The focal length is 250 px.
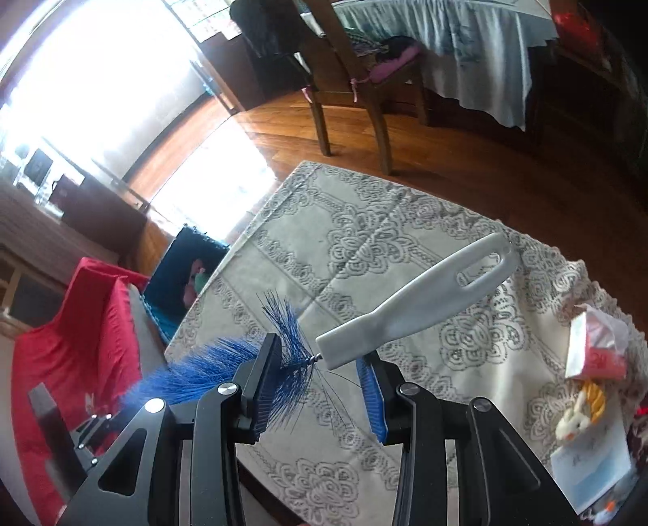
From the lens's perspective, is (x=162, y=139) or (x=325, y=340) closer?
(x=325, y=340)

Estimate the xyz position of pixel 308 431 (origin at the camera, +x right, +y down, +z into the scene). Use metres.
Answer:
(-0.016, 0.229, 0.316)

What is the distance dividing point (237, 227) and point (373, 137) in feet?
2.950

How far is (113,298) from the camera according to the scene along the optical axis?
848mm

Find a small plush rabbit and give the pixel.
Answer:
(575, 420)

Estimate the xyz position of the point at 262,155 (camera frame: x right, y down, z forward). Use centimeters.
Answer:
(-38.2, -81.5, 152.6)

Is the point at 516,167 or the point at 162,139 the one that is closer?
the point at 516,167

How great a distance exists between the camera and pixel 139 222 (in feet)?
6.258

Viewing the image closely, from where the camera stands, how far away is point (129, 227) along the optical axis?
184.1cm

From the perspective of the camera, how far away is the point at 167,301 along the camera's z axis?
1015 millimetres

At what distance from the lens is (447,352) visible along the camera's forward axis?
29.4 centimetres

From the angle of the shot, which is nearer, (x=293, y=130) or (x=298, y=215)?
(x=298, y=215)

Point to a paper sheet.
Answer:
(591, 461)

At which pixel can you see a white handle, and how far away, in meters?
[417, 307], 0.090 meters

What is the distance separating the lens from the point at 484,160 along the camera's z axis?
2.908 ft

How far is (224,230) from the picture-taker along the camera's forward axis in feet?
4.384

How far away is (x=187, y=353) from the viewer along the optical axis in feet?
1.514

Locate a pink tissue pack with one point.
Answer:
(595, 344)

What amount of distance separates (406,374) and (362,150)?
3.912 ft

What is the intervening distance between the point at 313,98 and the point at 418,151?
0.564m

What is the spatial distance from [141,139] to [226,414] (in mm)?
4617
